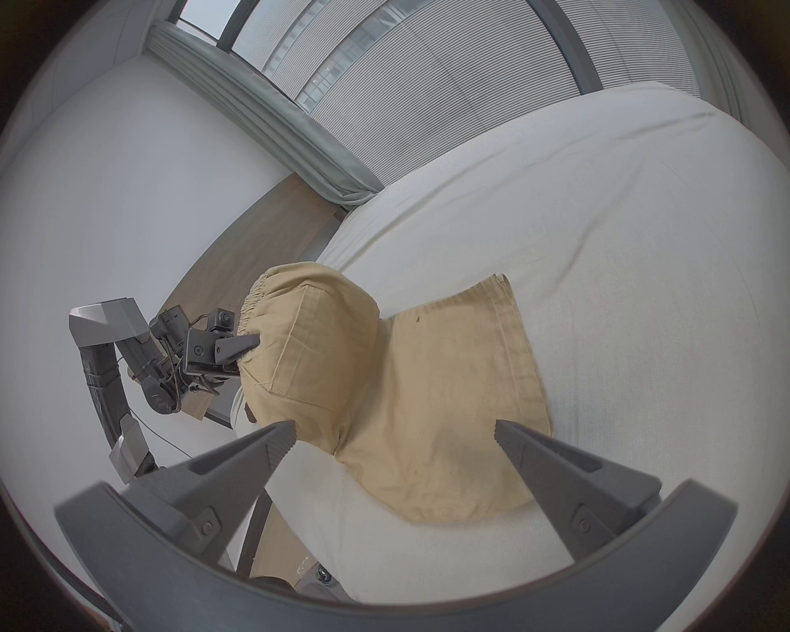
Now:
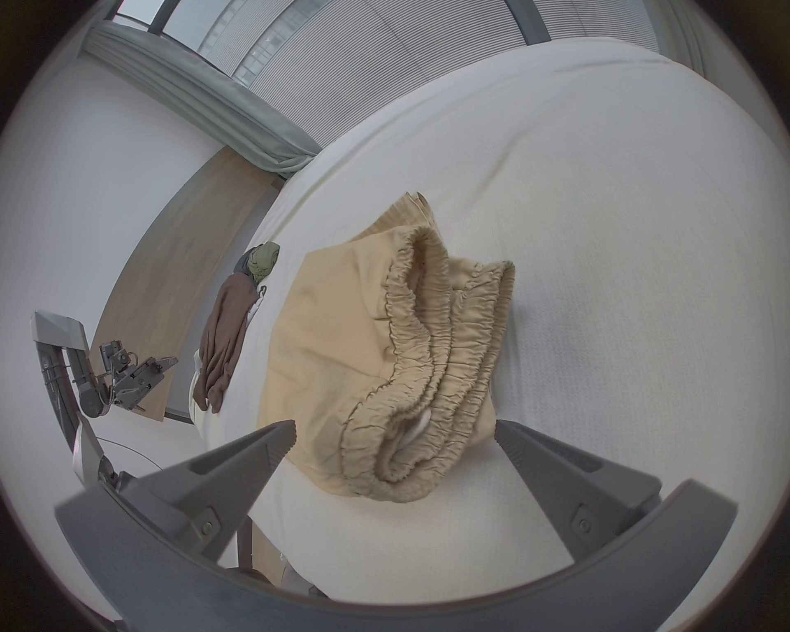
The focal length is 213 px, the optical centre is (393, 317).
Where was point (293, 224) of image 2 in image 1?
[363, 264]
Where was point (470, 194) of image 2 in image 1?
[548, 283]
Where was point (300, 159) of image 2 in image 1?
[363, 194]
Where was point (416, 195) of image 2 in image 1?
[501, 277]
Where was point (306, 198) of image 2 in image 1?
[374, 240]
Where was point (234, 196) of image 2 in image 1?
[299, 222]
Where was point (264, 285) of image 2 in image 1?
hidden
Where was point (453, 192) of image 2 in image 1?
[533, 278]
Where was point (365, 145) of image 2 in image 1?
[435, 197]
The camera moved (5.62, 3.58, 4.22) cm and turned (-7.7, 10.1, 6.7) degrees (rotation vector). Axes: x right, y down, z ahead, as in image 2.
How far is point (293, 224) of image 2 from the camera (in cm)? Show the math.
Same point in image 1: (363, 264)
Lens distortion: too large to triangulate
Depth by eye ≈ 52.8 cm
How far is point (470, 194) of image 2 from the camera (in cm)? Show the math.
Same point in image 1: (548, 283)
Lens distortion: too large to triangulate
Depth by eye ≈ 18.8 cm
